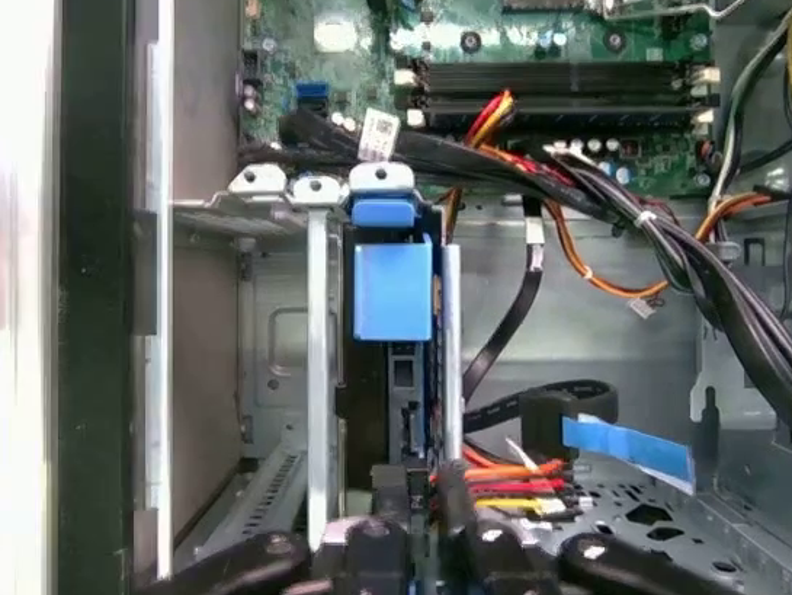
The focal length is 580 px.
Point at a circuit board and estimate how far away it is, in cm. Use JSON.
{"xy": [314, 32], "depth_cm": 30.1}
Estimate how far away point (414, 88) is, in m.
0.288
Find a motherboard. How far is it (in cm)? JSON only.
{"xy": [410, 13], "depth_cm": 30.1}
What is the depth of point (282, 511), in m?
0.223
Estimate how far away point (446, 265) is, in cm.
16.8
